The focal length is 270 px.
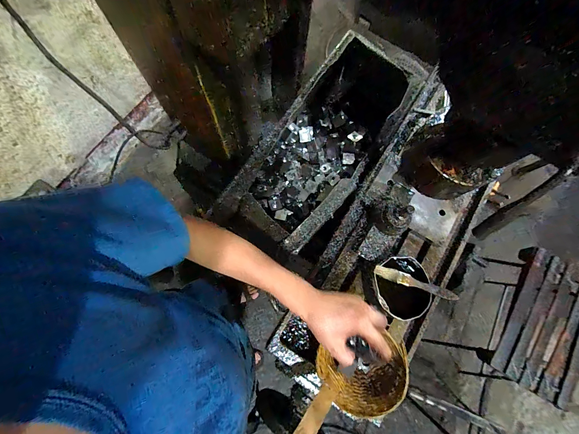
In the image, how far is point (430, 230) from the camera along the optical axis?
1.790 ft

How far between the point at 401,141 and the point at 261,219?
0.369 meters

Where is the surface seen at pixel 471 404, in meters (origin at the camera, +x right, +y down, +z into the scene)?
(0.853, 0.882, 1.283)

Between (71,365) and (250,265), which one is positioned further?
(250,265)

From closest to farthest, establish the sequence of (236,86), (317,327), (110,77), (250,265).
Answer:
1. (317,327)
2. (250,265)
3. (236,86)
4. (110,77)

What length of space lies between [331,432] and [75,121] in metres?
1.730

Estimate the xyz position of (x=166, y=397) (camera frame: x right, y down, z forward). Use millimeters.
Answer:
(-107, 157, 239)

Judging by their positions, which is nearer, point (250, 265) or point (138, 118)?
point (250, 265)

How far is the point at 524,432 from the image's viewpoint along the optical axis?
1298mm

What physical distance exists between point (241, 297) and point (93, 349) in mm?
1163

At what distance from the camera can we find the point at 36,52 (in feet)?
2.812

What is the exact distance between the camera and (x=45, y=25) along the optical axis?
2.747ft

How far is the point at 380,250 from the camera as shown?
519 mm

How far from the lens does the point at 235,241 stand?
39.6cm

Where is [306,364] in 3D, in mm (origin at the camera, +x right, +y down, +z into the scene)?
(31, 265, 490)

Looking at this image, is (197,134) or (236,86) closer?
(236,86)

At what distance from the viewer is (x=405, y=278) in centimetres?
48.1

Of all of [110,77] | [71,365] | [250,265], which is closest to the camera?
[71,365]

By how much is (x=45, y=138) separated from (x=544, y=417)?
250.9 centimetres

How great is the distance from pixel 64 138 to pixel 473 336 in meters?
1.991

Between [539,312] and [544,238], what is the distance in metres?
1.165

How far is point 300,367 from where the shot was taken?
49.1 centimetres

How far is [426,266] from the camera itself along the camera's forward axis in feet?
1.820
